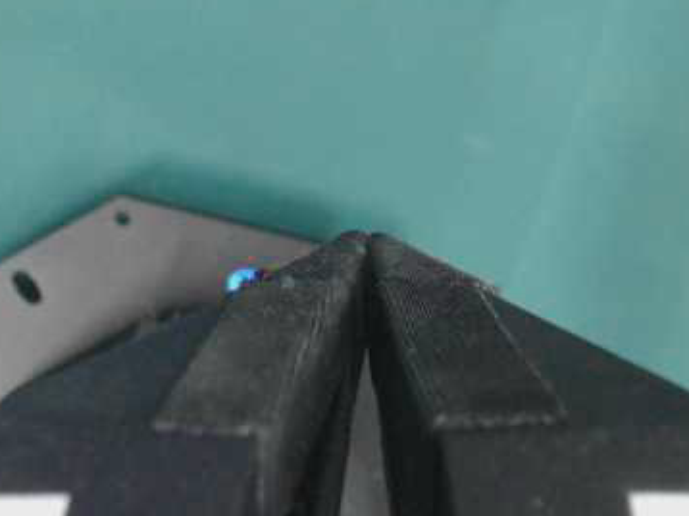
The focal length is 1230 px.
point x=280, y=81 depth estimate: 45.4 cm.
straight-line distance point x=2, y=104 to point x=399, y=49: 14.8 cm.
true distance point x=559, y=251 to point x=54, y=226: 19.5 cm.
